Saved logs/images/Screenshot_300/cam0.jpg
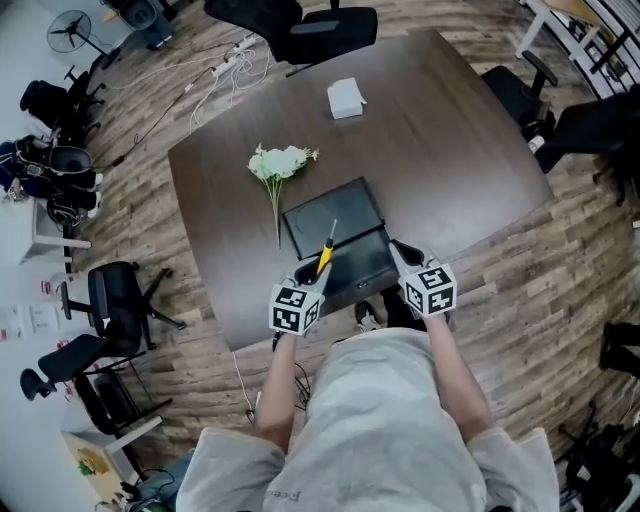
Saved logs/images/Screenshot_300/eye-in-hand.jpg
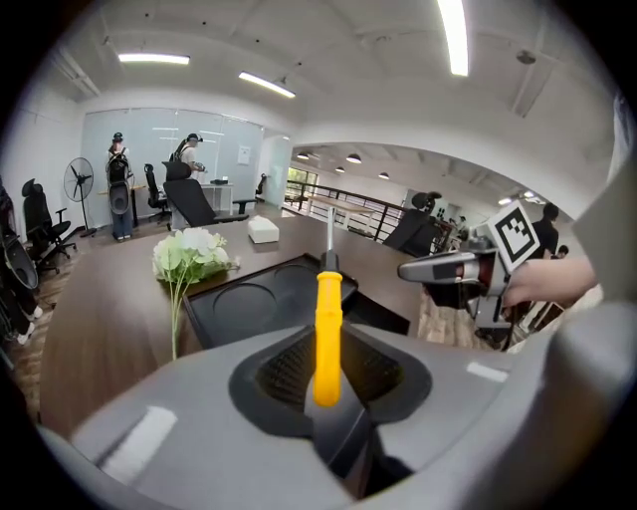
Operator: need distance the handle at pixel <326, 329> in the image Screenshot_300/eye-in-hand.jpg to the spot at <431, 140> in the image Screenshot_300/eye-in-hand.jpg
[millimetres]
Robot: 3159 millimetres
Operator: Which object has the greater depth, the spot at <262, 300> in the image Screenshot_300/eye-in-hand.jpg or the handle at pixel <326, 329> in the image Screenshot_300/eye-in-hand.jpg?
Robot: the spot at <262, 300> in the image Screenshot_300/eye-in-hand.jpg
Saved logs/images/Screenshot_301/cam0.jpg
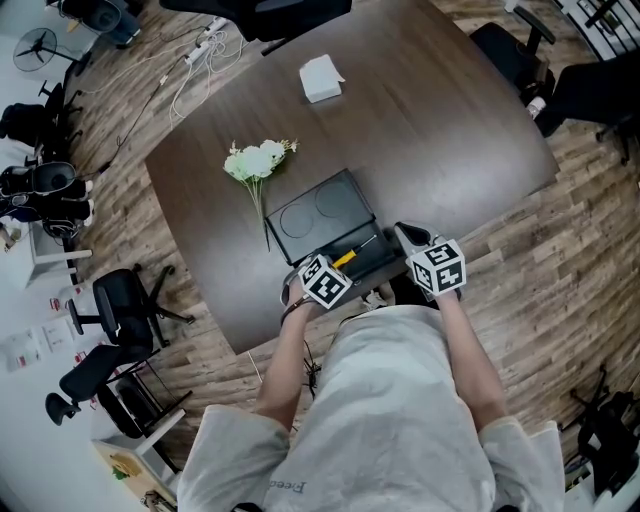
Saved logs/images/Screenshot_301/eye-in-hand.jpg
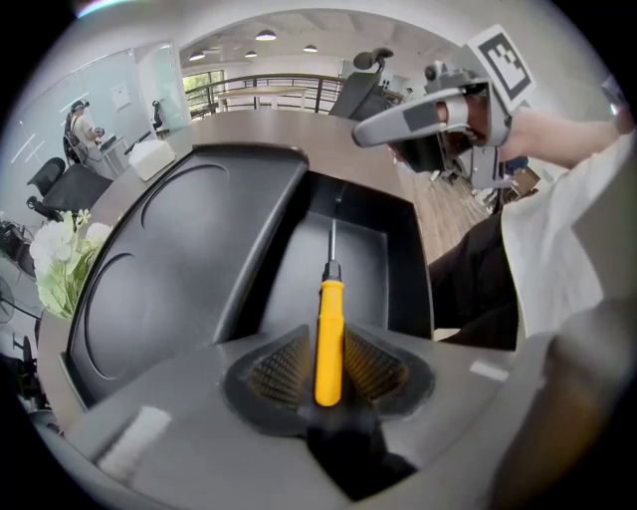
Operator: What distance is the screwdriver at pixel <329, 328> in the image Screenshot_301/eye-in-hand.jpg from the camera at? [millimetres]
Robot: 114 millimetres
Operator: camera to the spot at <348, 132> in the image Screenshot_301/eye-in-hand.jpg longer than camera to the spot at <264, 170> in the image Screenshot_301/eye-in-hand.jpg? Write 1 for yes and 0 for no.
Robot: 1
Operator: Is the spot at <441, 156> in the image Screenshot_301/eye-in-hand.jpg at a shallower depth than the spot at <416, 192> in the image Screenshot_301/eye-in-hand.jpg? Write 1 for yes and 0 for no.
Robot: 1
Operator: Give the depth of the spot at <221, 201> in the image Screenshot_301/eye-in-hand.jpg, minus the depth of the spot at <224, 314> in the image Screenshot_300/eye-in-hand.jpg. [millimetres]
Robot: -63 millimetres
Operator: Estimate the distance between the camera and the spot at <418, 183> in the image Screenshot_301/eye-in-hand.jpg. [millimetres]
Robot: 1701 millimetres
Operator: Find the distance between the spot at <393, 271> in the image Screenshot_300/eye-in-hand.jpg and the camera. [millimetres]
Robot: 509 millimetres
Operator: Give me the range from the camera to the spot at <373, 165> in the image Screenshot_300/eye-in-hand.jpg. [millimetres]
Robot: 3700 millimetres
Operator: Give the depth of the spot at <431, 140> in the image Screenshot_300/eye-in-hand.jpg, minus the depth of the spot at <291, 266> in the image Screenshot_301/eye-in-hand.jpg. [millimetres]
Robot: 1626 millimetres
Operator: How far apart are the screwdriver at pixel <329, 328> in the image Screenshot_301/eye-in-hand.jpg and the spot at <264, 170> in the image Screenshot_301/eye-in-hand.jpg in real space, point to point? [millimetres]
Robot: 142 millimetres
